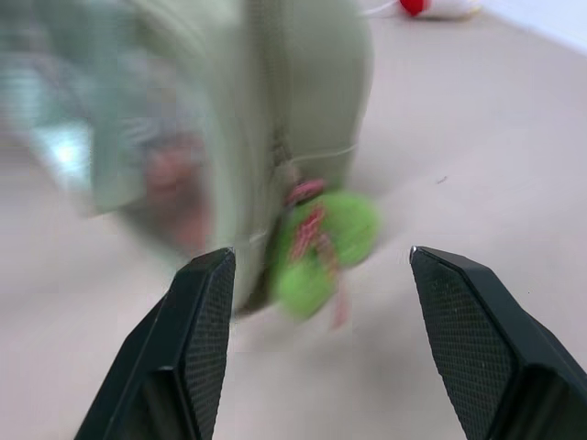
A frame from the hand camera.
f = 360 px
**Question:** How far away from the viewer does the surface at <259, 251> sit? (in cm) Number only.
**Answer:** 16.1

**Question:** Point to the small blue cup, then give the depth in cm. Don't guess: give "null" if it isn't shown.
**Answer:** null

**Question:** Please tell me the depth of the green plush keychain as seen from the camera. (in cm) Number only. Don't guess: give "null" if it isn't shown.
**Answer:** 20.4

